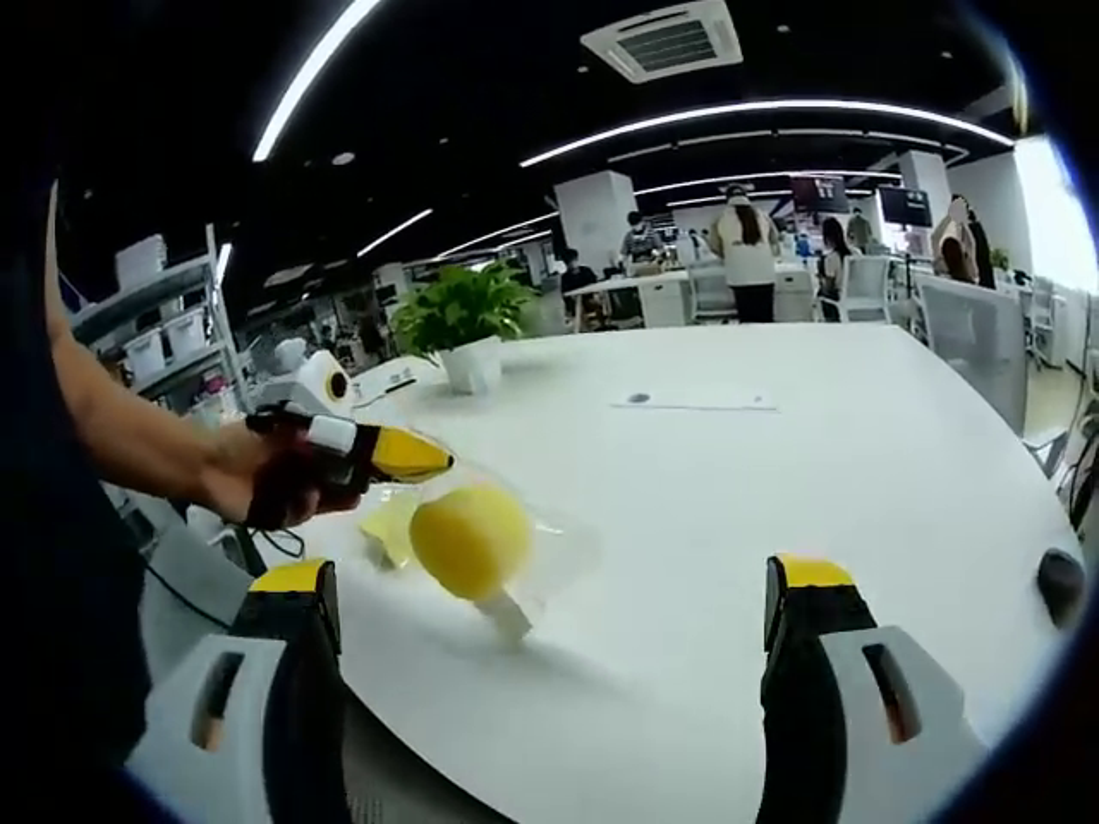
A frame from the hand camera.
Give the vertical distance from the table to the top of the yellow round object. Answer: 0.138 meters
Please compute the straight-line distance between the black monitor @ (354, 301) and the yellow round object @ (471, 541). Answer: 6.349 meters
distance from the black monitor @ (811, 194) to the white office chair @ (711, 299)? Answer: 1.382 meters
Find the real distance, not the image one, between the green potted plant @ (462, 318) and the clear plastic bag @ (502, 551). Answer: 0.708 meters
